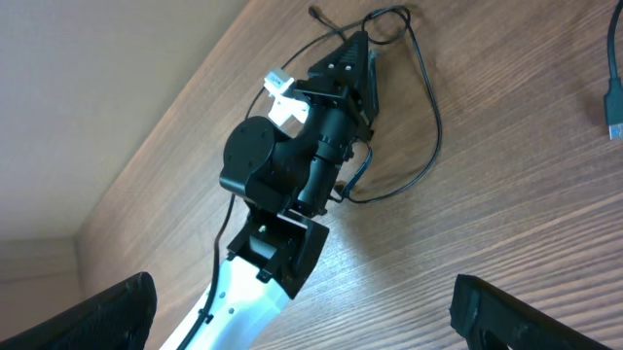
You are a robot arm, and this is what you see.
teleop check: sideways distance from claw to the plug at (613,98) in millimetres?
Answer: Right by 240 mm.
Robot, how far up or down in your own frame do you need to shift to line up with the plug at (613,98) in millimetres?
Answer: Up by 23 mm.
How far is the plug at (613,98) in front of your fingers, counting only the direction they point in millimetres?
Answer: 180 mm.
